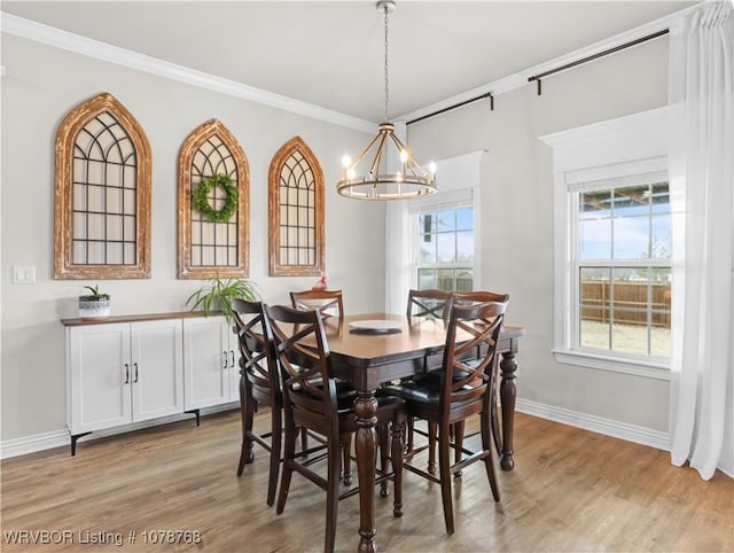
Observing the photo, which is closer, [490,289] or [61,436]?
[61,436]

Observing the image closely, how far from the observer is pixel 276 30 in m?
3.12

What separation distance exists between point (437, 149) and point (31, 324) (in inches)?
146

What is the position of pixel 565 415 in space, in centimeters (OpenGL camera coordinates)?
(156, -109, -356)

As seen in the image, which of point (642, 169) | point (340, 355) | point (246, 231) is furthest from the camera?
point (246, 231)

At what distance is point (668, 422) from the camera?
304cm

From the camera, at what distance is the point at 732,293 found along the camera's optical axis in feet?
8.80

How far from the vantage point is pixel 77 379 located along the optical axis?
3002mm

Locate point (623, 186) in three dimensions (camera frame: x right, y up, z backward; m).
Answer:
(1.86, 0.65, -3.30)

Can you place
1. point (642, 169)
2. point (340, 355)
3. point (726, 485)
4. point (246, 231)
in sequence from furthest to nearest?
1. point (246, 231)
2. point (642, 169)
3. point (726, 485)
4. point (340, 355)

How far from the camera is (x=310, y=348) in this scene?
86.0 inches

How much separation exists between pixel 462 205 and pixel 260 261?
6.56 ft

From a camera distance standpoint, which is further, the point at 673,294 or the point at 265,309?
the point at 673,294

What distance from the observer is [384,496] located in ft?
7.90

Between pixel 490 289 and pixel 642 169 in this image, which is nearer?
pixel 642 169

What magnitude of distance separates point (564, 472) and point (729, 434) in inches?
38.6

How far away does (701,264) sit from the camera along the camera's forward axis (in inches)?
109

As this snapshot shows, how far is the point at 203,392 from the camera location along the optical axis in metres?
3.52

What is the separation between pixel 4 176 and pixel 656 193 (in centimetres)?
440

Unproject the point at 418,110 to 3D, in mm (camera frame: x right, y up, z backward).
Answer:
(524, 1702, -4668)

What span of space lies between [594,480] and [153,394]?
294 cm

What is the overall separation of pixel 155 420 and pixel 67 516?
1.33 m

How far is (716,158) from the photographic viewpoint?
106 inches
